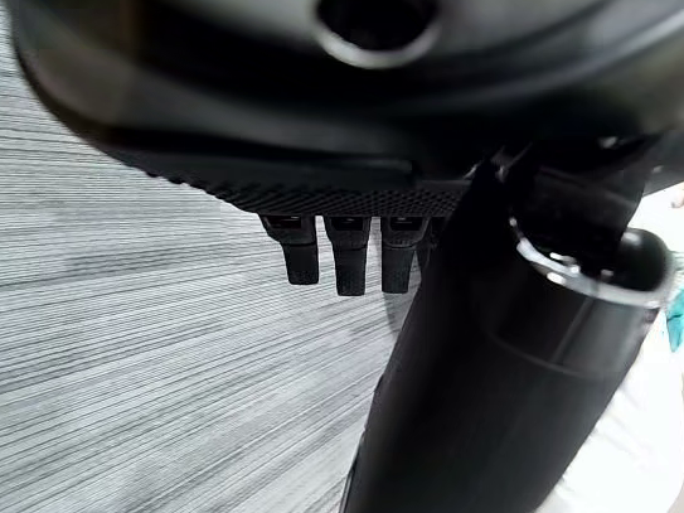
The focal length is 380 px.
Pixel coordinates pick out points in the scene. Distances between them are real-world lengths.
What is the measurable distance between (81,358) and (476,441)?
24.20 inches

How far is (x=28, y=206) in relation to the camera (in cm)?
51.5

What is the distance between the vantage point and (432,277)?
0.06 metres

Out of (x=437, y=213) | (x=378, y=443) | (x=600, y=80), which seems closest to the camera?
(x=600, y=80)

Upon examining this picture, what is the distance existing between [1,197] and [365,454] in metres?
0.60

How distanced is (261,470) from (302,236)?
0.67 m

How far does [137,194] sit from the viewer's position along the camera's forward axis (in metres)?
0.60

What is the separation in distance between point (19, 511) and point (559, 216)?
67.5cm

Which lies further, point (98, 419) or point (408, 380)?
point (98, 419)

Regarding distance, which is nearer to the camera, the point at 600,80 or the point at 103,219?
the point at 600,80

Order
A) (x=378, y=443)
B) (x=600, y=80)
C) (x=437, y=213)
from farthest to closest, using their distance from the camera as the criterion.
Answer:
(x=437, y=213)
(x=378, y=443)
(x=600, y=80)

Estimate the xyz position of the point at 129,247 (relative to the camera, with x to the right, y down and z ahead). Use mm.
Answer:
(-302, -10, 583)

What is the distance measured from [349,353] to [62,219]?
53.3cm

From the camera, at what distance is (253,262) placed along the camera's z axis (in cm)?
70.9

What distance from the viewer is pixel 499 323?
0.05m

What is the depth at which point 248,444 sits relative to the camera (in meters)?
0.67

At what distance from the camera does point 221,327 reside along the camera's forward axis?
0.66 meters

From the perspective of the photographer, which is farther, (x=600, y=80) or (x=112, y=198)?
(x=112, y=198)

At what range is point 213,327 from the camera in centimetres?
65.2

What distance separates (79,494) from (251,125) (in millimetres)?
658

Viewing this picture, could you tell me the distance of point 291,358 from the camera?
735mm

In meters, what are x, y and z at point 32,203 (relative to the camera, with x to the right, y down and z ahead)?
(-0.380, -0.063, 0.518)

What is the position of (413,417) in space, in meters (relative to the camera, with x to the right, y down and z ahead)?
(0.012, 0.026, 0.060)
